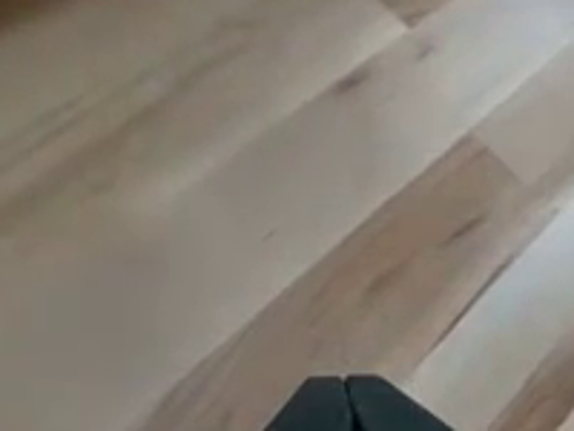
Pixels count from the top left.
Relative to the camera, the spot at [251, 136] sits at a depth of 30.6 cm.
The range from the camera to the spot at [242, 297] is 27.2 cm.
The spot at [248, 412] appears at a camera distance of 25.3 cm.
In camera coordinates, the spot at [119, 231] has a depth of 27.0 cm.
